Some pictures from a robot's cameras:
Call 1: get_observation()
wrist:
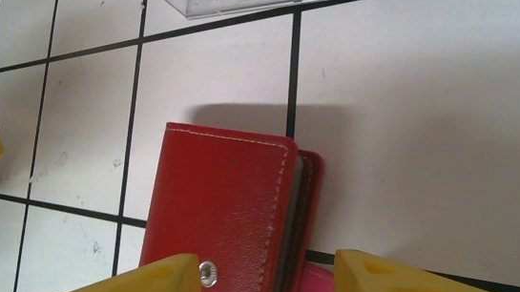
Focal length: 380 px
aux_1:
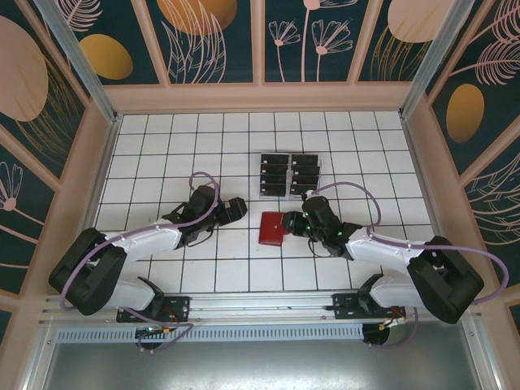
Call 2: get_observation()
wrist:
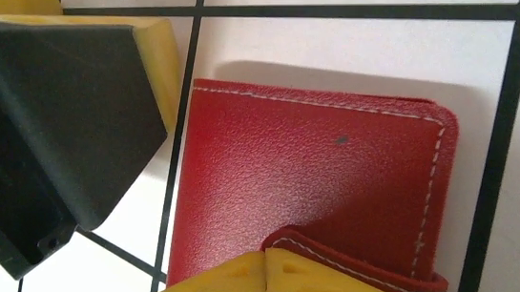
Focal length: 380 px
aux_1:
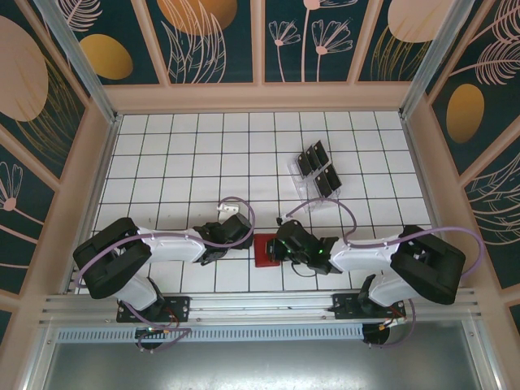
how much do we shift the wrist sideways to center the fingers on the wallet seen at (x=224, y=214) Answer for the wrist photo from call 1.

left: 1.4 centimeters

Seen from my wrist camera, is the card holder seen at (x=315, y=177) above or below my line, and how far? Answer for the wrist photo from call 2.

up: 1.9 centimeters

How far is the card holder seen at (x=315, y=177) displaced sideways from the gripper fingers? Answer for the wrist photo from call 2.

right: 1.3 centimeters

